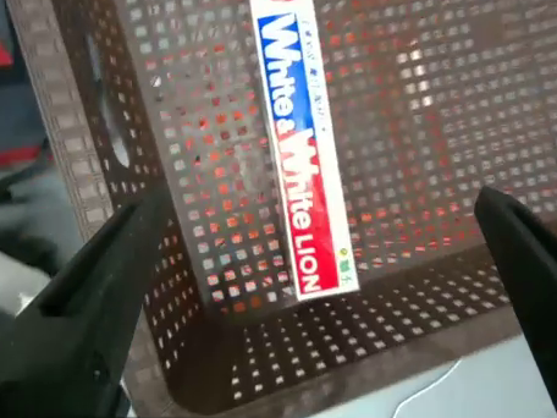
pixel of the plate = Not in this picture.
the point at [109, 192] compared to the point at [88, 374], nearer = point at [88, 374]
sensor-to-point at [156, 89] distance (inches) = 10.1
